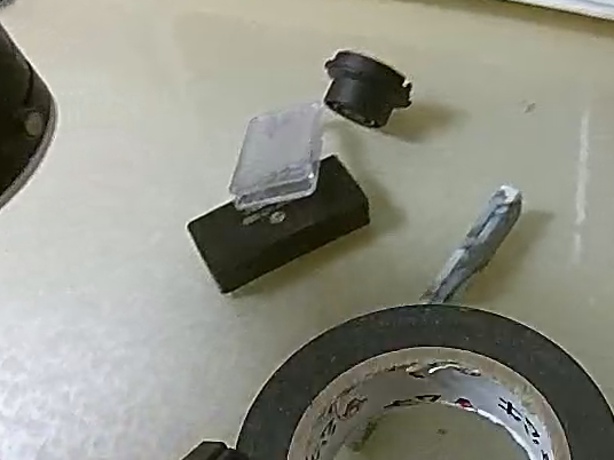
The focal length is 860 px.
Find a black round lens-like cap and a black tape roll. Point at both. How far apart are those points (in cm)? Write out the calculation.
Black round lens-like cap: pixel (368, 88), depth ≈ 35.9 cm
Black tape roll: pixel (431, 351), depth ≈ 15.7 cm
Gap in the image plane ≈ 9.2 cm
Depth gap = 35.9 - 15.7 = 20.2 cm
Total distance = √(gap in the image plane² + depth gap²) = √(9.2² + 20.2²) = 22.2 cm
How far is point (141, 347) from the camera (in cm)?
32.0
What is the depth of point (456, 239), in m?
0.34
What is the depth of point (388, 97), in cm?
36.2
